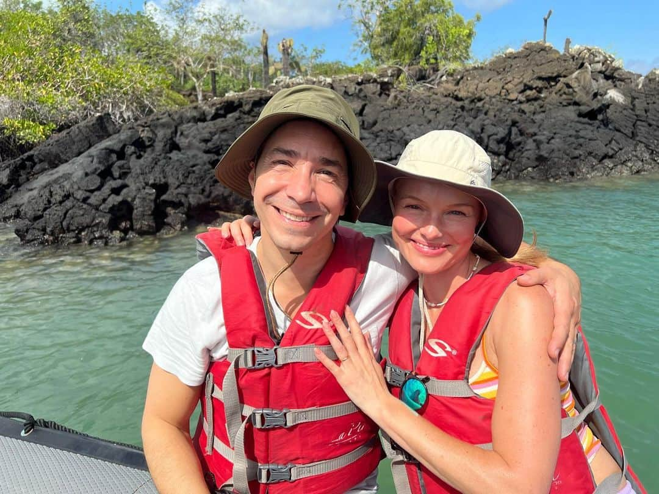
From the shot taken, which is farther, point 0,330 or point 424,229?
point 0,330

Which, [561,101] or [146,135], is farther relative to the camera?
[561,101]

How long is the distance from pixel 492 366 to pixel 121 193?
11.5 metres

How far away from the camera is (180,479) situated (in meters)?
1.90

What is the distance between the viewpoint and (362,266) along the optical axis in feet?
7.30

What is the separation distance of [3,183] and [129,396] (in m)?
11.5

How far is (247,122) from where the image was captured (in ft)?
53.5

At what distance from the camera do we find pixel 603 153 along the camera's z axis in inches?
784

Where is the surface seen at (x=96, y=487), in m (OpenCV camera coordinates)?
(-1.04, 1.07, 2.21)

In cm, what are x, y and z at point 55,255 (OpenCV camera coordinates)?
(-558, 17, 1017)

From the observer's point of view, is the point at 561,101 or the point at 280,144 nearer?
the point at 280,144

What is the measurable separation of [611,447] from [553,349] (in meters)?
0.74

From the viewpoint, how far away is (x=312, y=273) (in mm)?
2238

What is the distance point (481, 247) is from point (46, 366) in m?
5.58

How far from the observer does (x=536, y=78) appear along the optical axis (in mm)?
22609

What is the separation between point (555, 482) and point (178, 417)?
4.85 ft

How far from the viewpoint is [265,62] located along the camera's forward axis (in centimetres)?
3050

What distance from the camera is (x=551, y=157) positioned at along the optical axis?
19.5 meters

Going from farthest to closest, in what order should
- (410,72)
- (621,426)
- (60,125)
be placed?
(410,72) → (60,125) → (621,426)

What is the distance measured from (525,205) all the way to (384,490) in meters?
12.6

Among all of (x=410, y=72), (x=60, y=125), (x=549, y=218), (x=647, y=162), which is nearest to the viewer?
(x=549, y=218)

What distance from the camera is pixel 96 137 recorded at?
14.6 meters

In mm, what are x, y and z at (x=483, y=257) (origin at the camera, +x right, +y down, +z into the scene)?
(711, 46, 2301)
